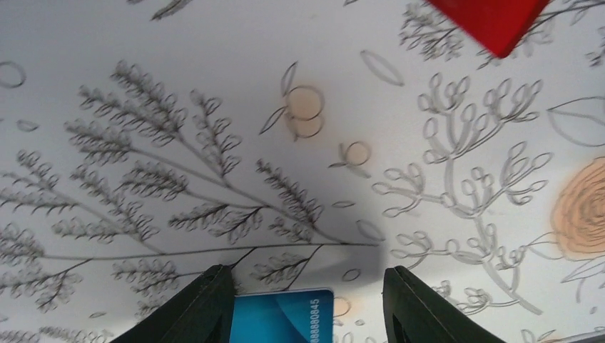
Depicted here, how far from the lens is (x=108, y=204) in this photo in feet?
0.275

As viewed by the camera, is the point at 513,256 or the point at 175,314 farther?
the point at 513,256

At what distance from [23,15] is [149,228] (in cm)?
5.7

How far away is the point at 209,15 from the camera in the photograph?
70mm

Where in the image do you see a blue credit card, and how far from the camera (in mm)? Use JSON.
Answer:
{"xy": [282, 316], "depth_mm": 102}

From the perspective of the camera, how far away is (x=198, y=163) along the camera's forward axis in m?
0.083

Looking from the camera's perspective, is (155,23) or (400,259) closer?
(155,23)

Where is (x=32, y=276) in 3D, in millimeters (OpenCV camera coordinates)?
(-80, 31, 90)

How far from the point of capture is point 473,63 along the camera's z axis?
8.0cm

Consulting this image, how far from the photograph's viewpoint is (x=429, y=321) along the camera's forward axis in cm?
6.2

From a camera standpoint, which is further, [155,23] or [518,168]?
[518,168]

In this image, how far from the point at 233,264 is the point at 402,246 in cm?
5.4

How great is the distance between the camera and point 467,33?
7.7 centimetres

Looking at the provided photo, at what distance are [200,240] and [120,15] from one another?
61mm

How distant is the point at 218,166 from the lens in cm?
8.3

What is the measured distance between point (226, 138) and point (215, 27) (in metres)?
0.027

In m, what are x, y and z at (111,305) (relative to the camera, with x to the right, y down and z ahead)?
(-0.060, 0.042, 0.096)

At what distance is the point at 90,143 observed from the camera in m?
0.078
